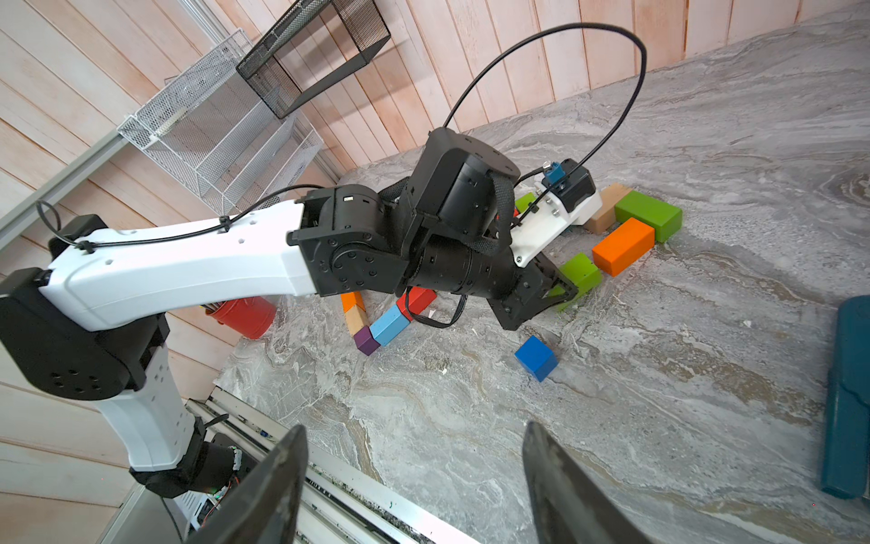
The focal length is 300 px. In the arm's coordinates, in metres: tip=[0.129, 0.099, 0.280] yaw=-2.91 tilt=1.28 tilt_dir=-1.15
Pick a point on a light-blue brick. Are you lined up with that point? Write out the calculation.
Light-blue brick: at (390, 325)
Going straight down, the gripper lands at: (584, 532)
Error right in the picture ~ -0.199 m
Error up in the picture ~ 0.242 m
Picture right, in the arm's axes = (cos(yaw), sin(yaw)) = (cos(-2.91), sin(-2.91)) = (-0.973, -0.230)
Picture up, in the arm's axes = (-sin(yaw), cos(yaw)) = (0.230, -0.973)
Move = error right * picture right + error up * picture up = -0.199 * (-0.973, -0.230) + 0.242 * (0.230, -0.973) = (0.249, -0.190) m
Goal = tip + move = (0.129, 0.099) + (0.249, -0.190) = (0.378, -0.091) m
Distance to move = sqrt(0.249**2 + (-0.190)**2) = 0.313 m
Lined up (within 0.02 m)? 0.313 >= 0.02, so no
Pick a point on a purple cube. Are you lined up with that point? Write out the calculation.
Purple cube: at (365, 341)
Going straight down, the gripper lands at: (584, 532)
Error right in the picture ~ -0.243 m
Error up in the picture ~ 0.227 m
Picture right, in the arm's axes = (cos(yaw), sin(yaw)) = (cos(-2.91), sin(-2.91)) = (-0.973, -0.230)
Picture up, in the arm's axes = (-sin(yaw), cos(yaw)) = (0.230, -0.973)
Move = error right * picture right + error up * picture up = -0.243 * (-0.973, -0.230) + 0.227 * (0.230, -0.973) = (0.289, -0.165) m
Goal = tip + move = (0.129, 0.099) + (0.289, -0.165) = (0.418, -0.066) m
Distance to move = sqrt(0.289**2 + (-0.165)**2) = 0.333 m
Lined up (within 0.02 m)? 0.333 >= 0.02, so no
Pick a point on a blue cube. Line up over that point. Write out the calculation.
Blue cube: at (535, 357)
Going straight down, the gripper lands at: (584, 532)
Error right in the picture ~ 0.003 m
Error up in the picture ~ 0.137 m
Picture right, in the arm's axes = (cos(yaw), sin(yaw)) = (cos(-2.91), sin(-2.91)) = (-0.973, -0.230)
Picture up, in the arm's axes = (-sin(yaw), cos(yaw)) = (0.230, -0.973)
Move = error right * picture right + error up * picture up = 0.003 * (-0.973, -0.230) + 0.137 * (0.230, -0.973) = (0.029, -0.134) m
Goal = tip + move = (0.129, 0.099) + (0.029, -0.134) = (0.158, -0.035) m
Distance to move = sqrt(0.029**2 + (-0.134)**2) = 0.137 m
Lined up already (within 0.02 m)? 0.137 >= 0.02, so no
